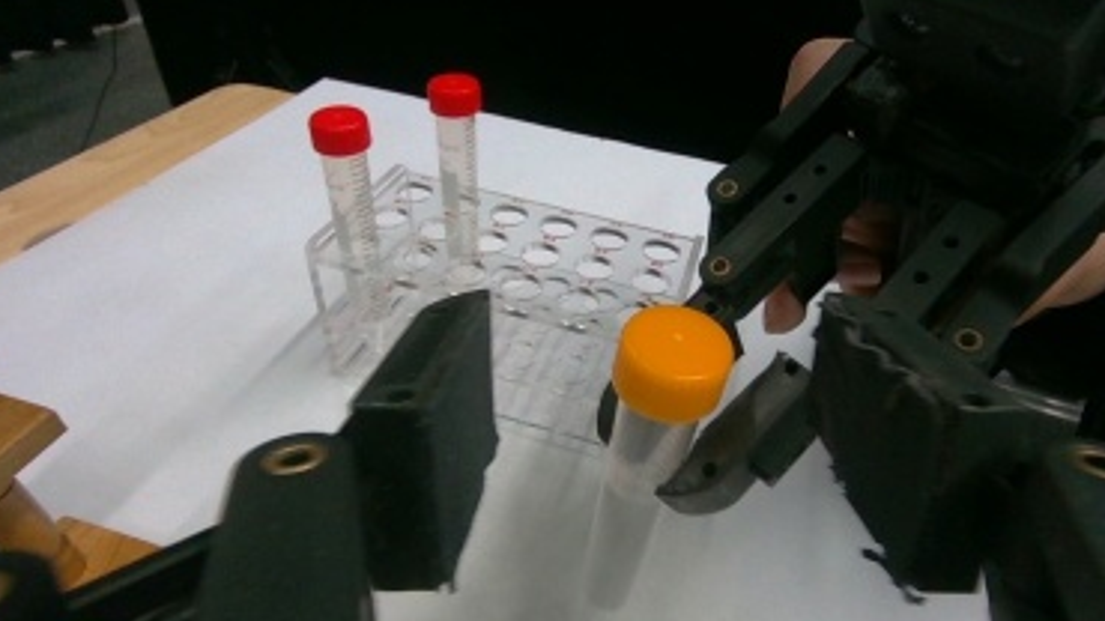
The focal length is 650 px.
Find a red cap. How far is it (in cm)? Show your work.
Position in the image: (335, 120)
Edges: (312, 131), (368, 131)
Size in the image = 368 − 312 = 56 px
True size ≈ 1.9 cm
Distance = focal length × true size ÷ size in the image = 650 × 1.9 ÷ 56 = 22.1 cm
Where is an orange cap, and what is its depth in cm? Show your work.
Position in the image: (676, 353)
Edges: (654, 419), (691, 308)
Size in the image = √((691 − 654)² + (419 − 308)²) = 117 px
True size ≈ 2.2 cm
Distance = focal length × true size ÷ size in the image = 650 × 2.2 ÷ 117 = 12.2 cm
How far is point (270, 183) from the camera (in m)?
0.426
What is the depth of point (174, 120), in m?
0.517
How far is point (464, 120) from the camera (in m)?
0.268
